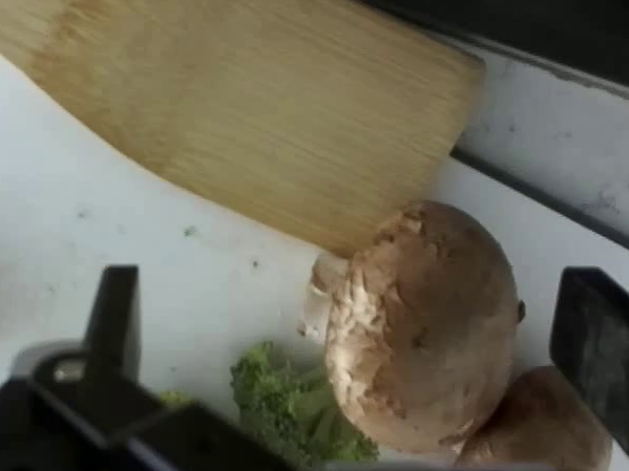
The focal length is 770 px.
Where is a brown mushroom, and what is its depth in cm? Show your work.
Pixel: (420, 330)
Endpoints: (330, 314), (513, 340)
Apparent size = √((513 - 330)² + (340 - 314)²) = 185 px
True size ≈ 4.2 cm
Depth = focal length × true size / apparent size = 770 × 4.2 / 185 = 17.5 cm
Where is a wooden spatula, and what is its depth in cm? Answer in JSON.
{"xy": [266, 92], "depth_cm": 18.3}
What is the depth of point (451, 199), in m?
0.203
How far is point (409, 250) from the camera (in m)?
0.169
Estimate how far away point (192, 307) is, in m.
0.212
